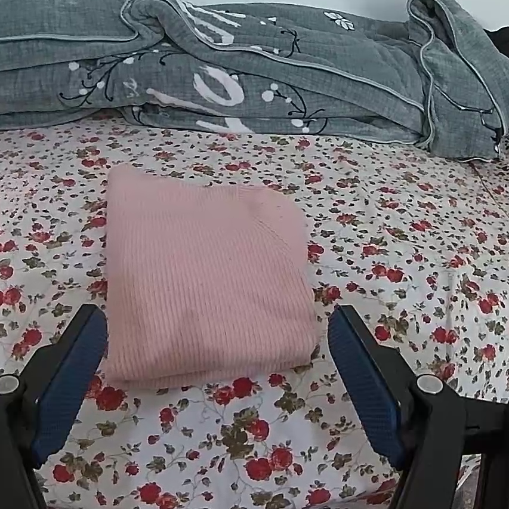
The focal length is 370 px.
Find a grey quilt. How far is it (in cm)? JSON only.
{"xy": [15, 63], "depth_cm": 52.8}
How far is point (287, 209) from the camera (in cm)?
40.2
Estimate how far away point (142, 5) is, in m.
0.588
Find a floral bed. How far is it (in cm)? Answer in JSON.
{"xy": [403, 230], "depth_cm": 46.2}
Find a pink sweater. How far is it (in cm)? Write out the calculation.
Pixel: (206, 278)
Edge pixels: (106, 276), (309, 279)
Size in the image = sqrt((309 - 106)^2 + (279 - 276)^2) = 203 px
True size: about 18.0 cm
Distance = focal length * true size / size in the image = 370 * 18.0 / 203 = 32.8 cm
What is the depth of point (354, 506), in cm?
24.9
